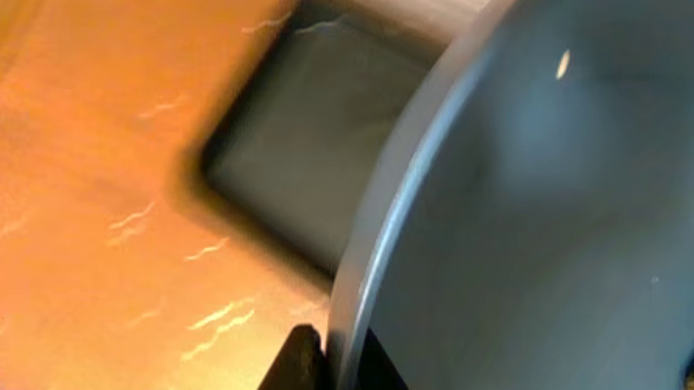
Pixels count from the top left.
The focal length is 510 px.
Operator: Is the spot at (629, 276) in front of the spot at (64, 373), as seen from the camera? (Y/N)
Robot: Y
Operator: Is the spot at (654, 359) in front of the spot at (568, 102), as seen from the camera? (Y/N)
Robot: N
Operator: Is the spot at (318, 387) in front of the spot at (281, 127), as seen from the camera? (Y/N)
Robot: Y
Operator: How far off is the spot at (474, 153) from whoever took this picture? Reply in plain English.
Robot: It's roughly 11.9 centimeters from the lens.
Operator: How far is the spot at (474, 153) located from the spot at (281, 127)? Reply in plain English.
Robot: The distance is about 30.8 centimeters.
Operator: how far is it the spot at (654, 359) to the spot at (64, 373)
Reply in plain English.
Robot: Somewhere around 45.0 centimeters.
